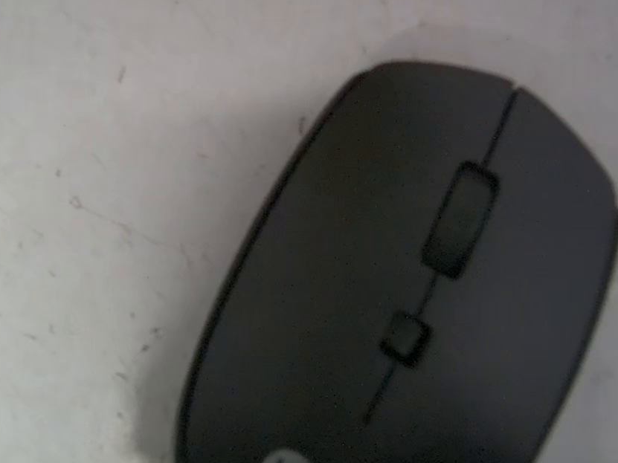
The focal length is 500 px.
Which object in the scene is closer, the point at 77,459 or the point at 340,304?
the point at 340,304

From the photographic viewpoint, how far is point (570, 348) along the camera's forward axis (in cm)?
8.1

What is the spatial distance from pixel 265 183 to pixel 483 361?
5.2 cm

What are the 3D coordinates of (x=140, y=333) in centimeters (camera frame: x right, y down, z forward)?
(-3.7, 2.1, 11.0)

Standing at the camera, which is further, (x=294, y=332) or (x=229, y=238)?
(x=229, y=238)

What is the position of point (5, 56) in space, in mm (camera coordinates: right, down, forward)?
(-64, -34, 105)

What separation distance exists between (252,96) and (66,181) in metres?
0.044

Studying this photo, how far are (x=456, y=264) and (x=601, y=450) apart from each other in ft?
0.187

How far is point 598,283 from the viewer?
0.082 metres

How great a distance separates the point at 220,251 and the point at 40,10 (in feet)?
0.195

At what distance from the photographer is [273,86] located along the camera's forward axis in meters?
0.101

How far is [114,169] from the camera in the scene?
106 millimetres

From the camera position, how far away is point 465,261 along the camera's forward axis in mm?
80

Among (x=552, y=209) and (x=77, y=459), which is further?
(x=77, y=459)

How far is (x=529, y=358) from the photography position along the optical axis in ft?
0.263

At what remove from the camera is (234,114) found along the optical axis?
10.2cm

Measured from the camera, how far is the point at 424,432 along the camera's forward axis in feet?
0.259

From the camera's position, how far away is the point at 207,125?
103 mm

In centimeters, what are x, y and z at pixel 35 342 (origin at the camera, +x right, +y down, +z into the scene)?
(-6.3, 2.4, 11.3)

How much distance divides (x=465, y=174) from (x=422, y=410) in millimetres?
36

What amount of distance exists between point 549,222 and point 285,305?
0.044 meters
